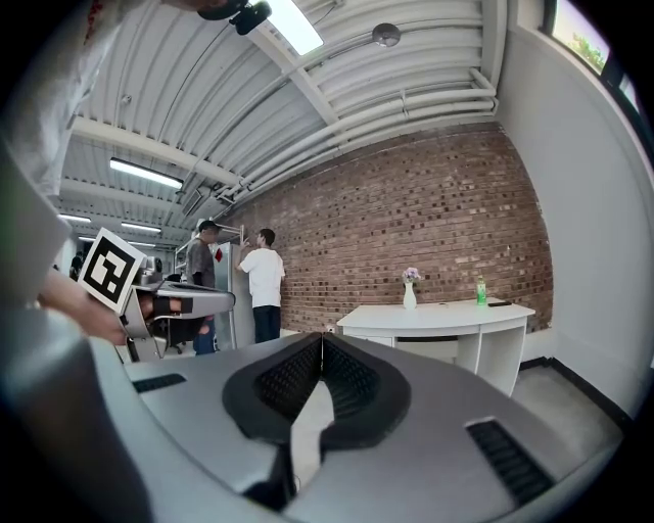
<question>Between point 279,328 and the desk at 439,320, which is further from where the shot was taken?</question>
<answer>The farther one is point 279,328.</answer>
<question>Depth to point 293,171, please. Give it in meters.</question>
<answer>Around 1.887 meters.</answer>
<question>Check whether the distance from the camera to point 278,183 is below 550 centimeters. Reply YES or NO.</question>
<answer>YES.</answer>
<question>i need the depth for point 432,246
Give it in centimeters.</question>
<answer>The depth is 118.8 centimeters.</answer>
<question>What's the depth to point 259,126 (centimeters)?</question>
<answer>It's about 150.4 centimeters away.</answer>
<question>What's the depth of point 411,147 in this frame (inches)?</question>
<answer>The camera is 51.3 inches from point 411,147.</answer>
